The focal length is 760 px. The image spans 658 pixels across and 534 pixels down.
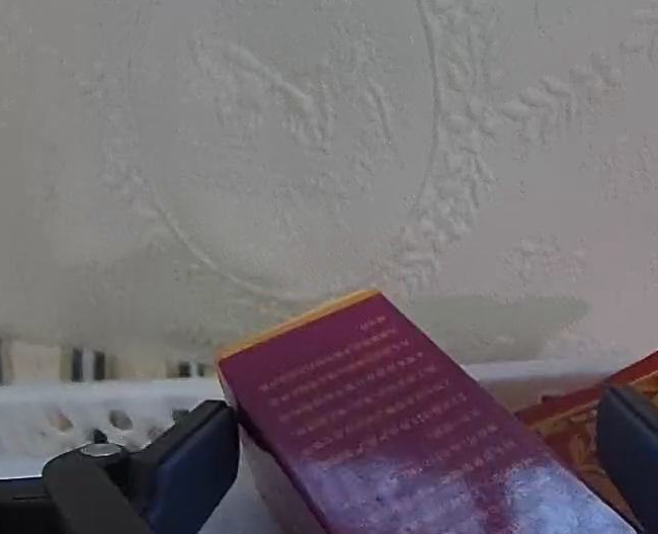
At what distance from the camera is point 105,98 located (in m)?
0.294

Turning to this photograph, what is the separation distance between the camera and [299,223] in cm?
30.2

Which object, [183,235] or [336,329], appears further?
[183,235]

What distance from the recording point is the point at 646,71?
24.4cm

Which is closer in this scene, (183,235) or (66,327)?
(183,235)

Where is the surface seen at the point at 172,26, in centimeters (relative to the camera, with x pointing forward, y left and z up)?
(27.3, 6.1, 9.0)

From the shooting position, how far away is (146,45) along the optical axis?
279 millimetres

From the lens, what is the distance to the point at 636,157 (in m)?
0.259

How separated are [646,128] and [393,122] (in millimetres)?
93

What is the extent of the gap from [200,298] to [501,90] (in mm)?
160

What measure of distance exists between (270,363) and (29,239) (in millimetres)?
245

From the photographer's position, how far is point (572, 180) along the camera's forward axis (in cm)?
26.9

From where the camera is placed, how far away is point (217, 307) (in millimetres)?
334

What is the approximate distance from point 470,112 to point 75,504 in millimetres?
215

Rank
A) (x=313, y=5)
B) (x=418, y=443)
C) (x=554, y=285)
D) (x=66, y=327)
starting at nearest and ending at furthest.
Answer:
(x=418, y=443), (x=313, y=5), (x=554, y=285), (x=66, y=327)

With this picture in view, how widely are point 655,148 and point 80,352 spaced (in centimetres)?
28.8

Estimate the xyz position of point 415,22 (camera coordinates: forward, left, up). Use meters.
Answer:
(0.254, -0.029, 0.086)

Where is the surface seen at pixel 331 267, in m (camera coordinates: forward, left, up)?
(0.308, -0.001, 0.000)

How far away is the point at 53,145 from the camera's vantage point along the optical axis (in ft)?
1.014

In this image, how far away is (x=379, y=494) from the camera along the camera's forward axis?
0.376 ft

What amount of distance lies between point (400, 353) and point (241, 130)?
176 millimetres

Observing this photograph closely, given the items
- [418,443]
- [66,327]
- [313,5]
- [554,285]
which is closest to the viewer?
[418,443]
